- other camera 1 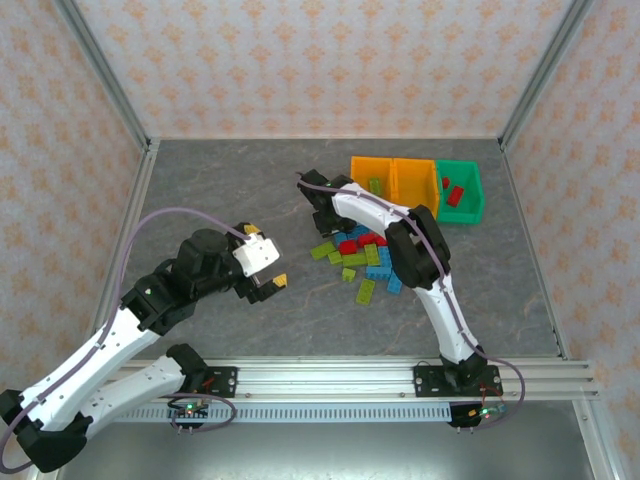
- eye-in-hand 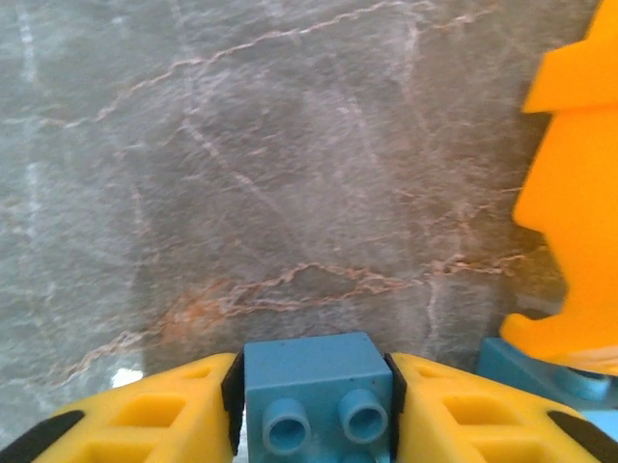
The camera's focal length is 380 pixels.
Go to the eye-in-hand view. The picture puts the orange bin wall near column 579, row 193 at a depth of 73mm.
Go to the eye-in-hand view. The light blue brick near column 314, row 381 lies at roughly 77mm from the camera.
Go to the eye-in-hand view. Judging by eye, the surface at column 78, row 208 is 80mm from the camera.
